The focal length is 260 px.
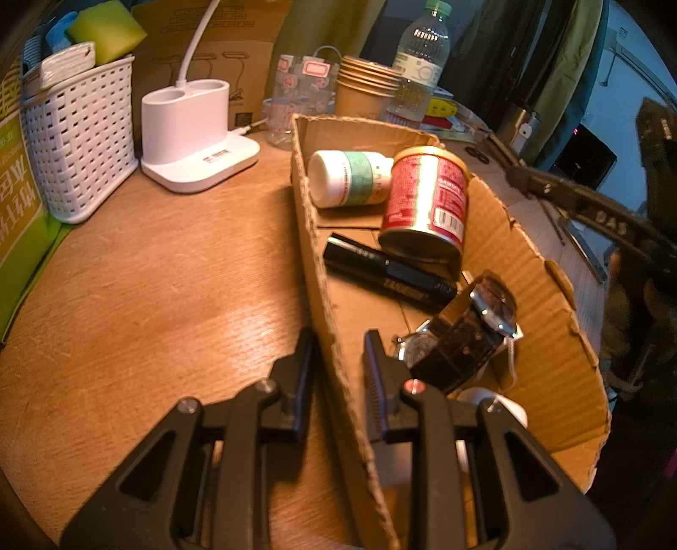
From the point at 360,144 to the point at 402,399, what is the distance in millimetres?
189

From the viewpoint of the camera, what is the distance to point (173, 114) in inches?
5.82

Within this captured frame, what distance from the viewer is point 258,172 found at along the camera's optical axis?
0.701 feet

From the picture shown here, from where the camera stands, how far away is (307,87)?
20.0 centimetres

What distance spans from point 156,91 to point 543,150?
1315 millimetres

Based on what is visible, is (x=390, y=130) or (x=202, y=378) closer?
(x=202, y=378)

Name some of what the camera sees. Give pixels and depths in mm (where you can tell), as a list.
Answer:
- white bottle [346,178]: 162 mm
- white basket [80,140]
- red can [427,199]: 136 mm
- watch [469,330]: 87 mm
- black marker [389,275]: 149 mm

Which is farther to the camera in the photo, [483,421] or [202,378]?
[202,378]

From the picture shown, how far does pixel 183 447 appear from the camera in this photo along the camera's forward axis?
4.7cm

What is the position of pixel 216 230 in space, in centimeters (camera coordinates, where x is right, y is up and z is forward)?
(-8.1, 2.9, 16.1)

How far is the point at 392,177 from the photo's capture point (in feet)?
0.523

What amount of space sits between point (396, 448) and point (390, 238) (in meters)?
0.116

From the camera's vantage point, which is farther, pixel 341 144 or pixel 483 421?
pixel 341 144

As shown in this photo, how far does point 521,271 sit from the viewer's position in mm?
128

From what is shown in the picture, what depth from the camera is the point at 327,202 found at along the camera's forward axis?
0.174 meters

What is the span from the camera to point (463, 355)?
89 mm

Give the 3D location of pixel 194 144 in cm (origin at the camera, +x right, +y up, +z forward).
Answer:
(-12.7, 11.5, 18.6)

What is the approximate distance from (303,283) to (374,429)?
0.091 metres
